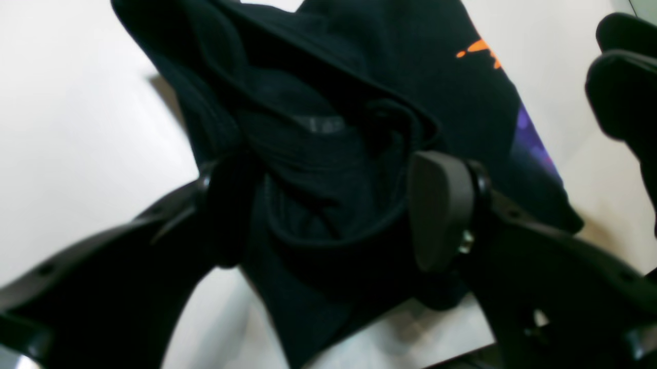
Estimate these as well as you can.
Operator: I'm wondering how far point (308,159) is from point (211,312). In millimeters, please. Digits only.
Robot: 107
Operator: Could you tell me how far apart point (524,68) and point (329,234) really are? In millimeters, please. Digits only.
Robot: 301
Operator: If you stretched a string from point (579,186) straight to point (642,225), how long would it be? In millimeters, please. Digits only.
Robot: 111
